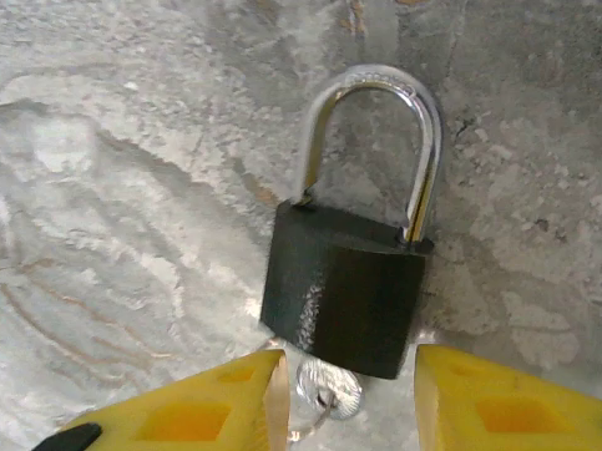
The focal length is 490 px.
Operator: displacement to the padlock @ [343, 283], fingertip origin, gripper axes
Robot: It's 0.1 inches left, 0.7 inches up and 0.2 inches forward.
